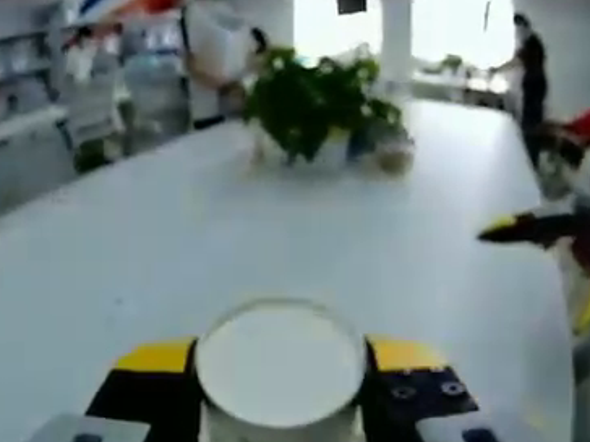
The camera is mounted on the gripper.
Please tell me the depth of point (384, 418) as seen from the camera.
Approx. 7.2 cm
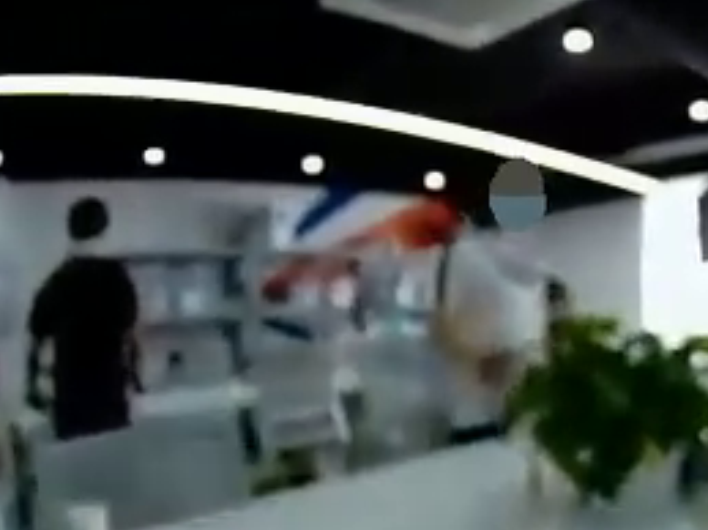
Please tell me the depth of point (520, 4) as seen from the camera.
Approx. 232.3 cm
